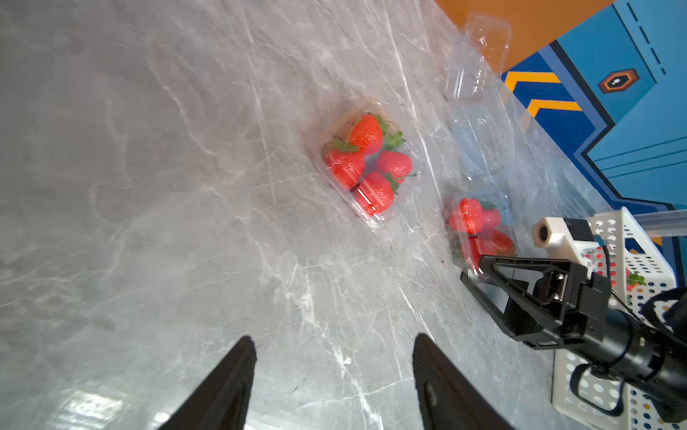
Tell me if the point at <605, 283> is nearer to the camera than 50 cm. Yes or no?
yes
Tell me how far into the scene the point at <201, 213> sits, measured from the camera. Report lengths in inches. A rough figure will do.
approximately 8 in
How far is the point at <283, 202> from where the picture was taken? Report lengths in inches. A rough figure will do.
approximately 9 in
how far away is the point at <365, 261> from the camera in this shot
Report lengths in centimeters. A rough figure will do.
approximately 26 cm
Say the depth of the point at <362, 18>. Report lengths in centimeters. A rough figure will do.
approximately 31 cm
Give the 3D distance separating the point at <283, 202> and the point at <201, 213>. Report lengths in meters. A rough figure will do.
approximately 0.07 m
